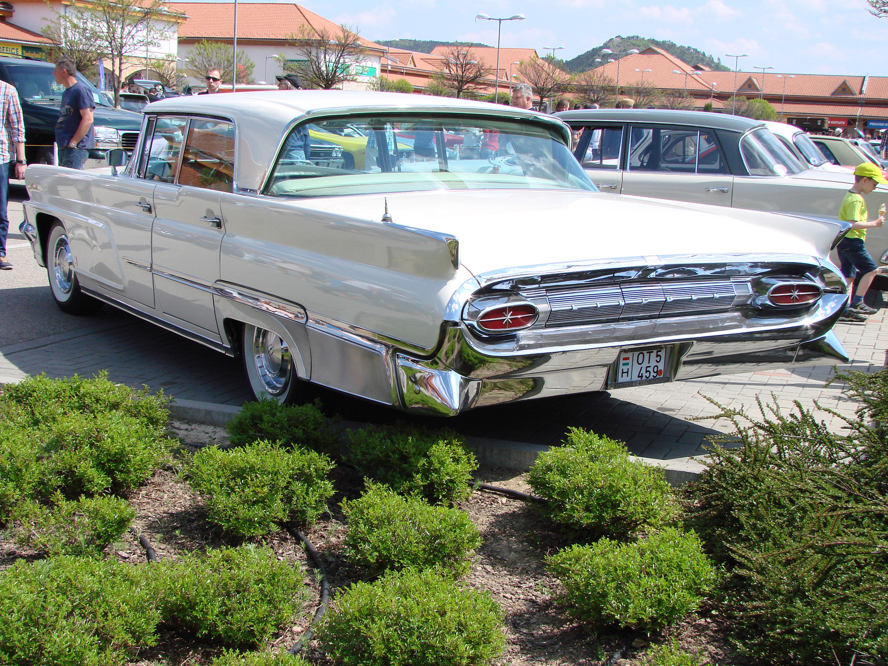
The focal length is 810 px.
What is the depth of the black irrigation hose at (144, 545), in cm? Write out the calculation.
Edge pixels: (134, 526), (153, 562)
True span ~ 15.8 cm
Apparent span = sqrt((153 - 134)**2 + (562 - 526)**2) = 41 px
Distance = focal length * true span / apparent span = 810 * 15.8 / 41 = 312.1 cm
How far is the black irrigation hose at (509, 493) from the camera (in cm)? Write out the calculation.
Edge pixels: (480, 484), (547, 502)
True span ~ 31.6 cm
Apparent span = sqrt((547 - 480)**2 + (502 - 484)**2) = 69 px
Distance = focal length * true span / apparent span = 810 * 31.6 / 69 = 371.0 cm
